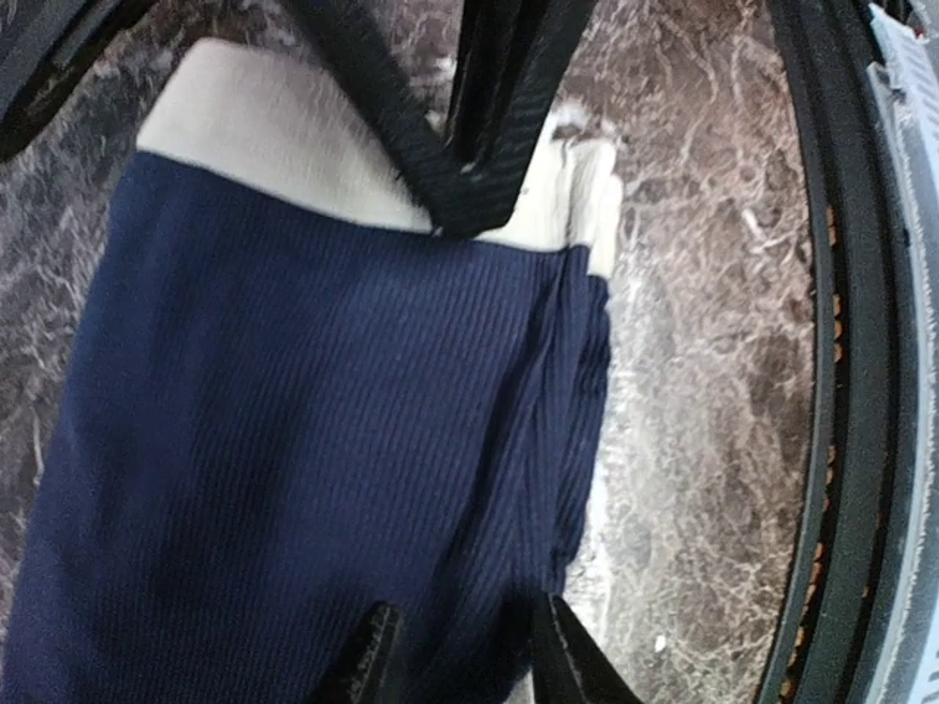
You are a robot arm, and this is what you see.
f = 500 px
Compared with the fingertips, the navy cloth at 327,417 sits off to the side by 32mm to the left.
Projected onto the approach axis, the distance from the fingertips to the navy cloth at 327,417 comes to 34mm.
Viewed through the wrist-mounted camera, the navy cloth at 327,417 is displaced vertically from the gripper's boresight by 28mm up.
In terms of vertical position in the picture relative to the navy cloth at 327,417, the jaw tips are further down.
